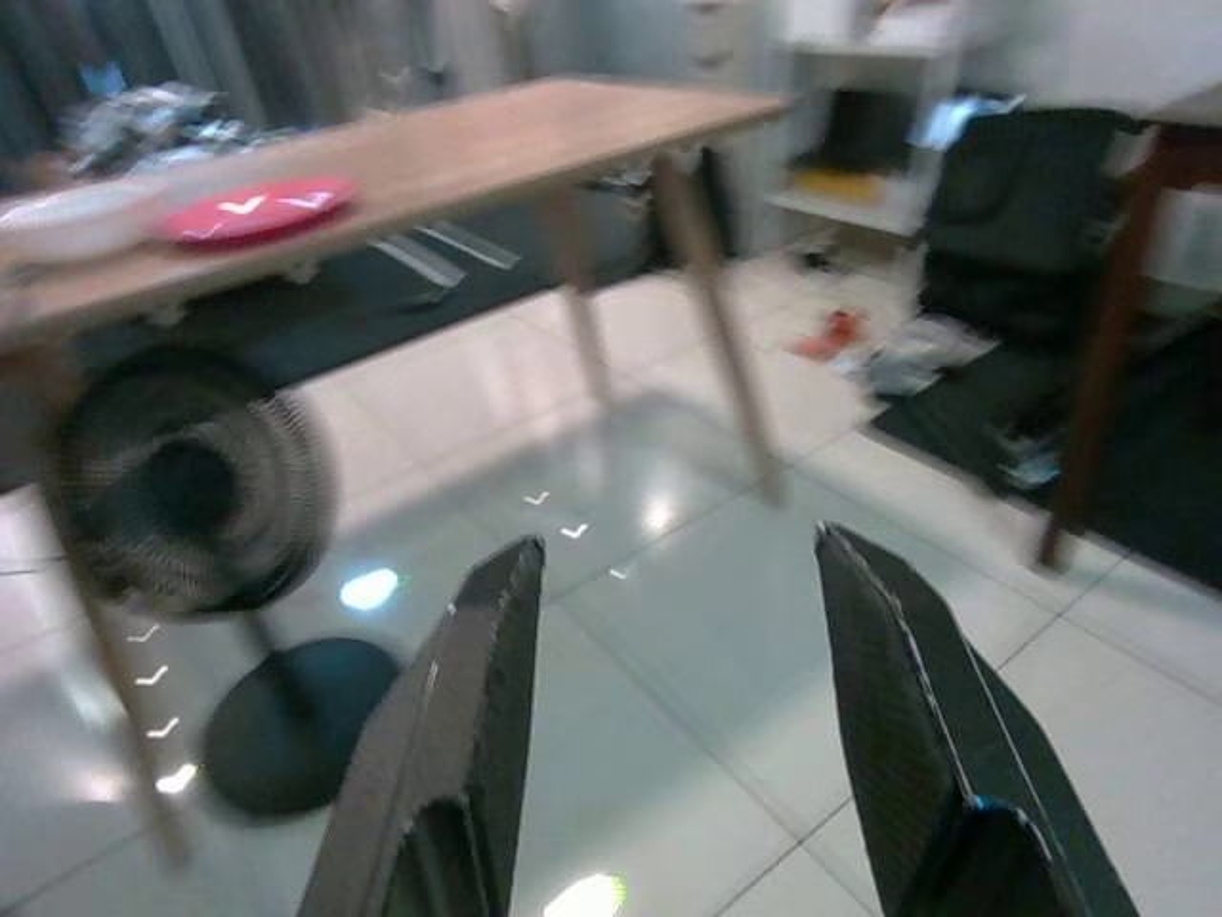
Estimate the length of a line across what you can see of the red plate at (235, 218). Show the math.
True span: about 18.9 cm
Edge pixels: (165, 235), (351, 192)
Span in pixels = sqrt((351 - 165)^2 + (235 - 192)^2) = 191 px
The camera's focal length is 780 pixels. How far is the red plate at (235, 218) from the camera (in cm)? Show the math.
Distance = focal length * true span / span in pixels = 780 * 18.9 / 191 = 77.2 cm
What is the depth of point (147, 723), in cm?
89.4
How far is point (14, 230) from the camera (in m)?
0.859
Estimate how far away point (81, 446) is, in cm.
78.3
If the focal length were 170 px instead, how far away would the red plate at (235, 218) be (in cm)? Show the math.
Distance = focal length * true span / span in pixels = 170 * 18.9 / 191 = 16.8 cm
